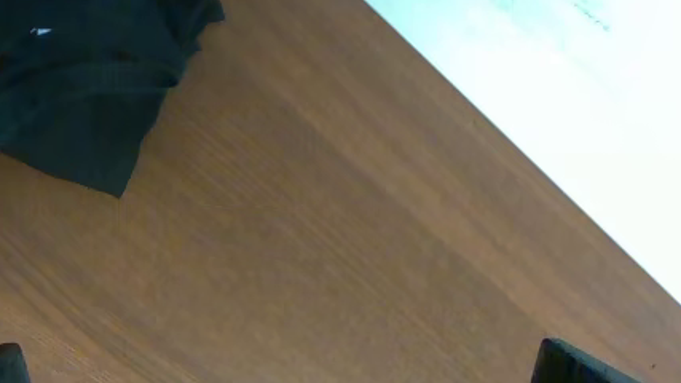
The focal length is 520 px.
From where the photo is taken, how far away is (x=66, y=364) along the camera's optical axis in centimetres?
38.1

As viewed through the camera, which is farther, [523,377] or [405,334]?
[523,377]

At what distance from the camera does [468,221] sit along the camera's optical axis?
0.57 meters

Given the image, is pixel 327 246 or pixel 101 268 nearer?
pixel 101 268

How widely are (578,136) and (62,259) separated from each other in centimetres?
50.0

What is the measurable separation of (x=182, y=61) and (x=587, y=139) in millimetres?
408

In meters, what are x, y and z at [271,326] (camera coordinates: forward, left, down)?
(0.457, 0.062, 0.119)

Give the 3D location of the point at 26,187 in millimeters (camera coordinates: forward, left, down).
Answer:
(385, 249, -3)

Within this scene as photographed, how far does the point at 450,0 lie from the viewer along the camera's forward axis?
0.50m

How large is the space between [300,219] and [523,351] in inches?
11.33

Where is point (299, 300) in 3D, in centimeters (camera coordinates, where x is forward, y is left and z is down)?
(47.2, 3.9, 9.9)

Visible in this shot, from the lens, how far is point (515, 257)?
1.928ft

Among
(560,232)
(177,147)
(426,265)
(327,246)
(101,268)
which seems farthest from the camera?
(560,232)

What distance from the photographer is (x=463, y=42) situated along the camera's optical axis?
0.53m

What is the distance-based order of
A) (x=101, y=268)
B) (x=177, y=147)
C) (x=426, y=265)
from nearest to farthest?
(x=101, y=268) < (x=177, y=147) < (x=426, y=265)

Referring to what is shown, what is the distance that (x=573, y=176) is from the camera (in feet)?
1.99

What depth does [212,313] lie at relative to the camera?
1.429 feet

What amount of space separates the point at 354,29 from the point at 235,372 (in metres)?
0.35

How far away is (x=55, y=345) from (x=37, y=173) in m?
0.14

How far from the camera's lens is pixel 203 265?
0.44 m

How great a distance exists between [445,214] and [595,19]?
223 millimetres

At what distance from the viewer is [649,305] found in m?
0.67

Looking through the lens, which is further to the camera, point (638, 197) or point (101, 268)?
point (638, 197)
